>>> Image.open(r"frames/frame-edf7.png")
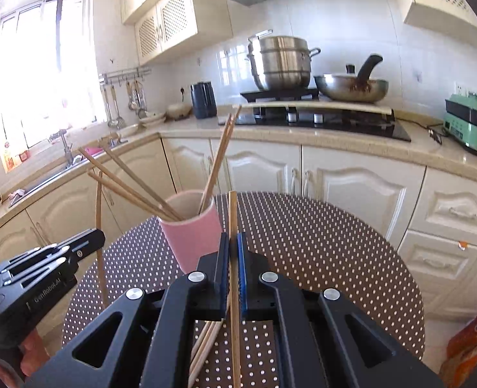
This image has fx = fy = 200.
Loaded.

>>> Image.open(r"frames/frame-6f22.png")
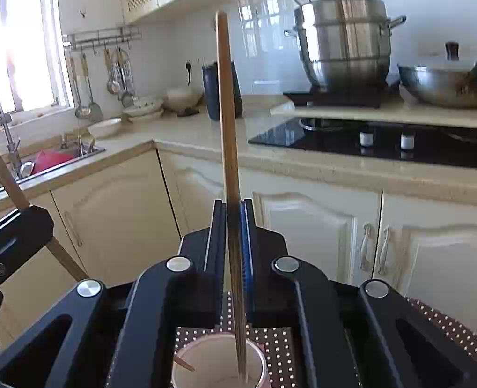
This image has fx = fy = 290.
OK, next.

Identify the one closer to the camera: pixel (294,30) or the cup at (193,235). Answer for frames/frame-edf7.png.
The cup at (193,235)
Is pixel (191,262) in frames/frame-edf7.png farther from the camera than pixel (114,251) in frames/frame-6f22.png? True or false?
False
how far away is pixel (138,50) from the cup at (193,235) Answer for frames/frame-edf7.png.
68.2 inches
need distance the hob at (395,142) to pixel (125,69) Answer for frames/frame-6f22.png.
54.8 inches
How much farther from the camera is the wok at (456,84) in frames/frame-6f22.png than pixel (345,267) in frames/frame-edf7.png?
7.5 inches
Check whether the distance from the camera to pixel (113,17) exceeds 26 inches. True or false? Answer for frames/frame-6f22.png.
True
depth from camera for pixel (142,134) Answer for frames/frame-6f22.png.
45.0 inches
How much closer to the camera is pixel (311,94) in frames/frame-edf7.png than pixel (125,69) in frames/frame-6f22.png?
25.6 inches
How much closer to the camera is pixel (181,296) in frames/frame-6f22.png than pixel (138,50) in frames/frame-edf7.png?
43.4 inches
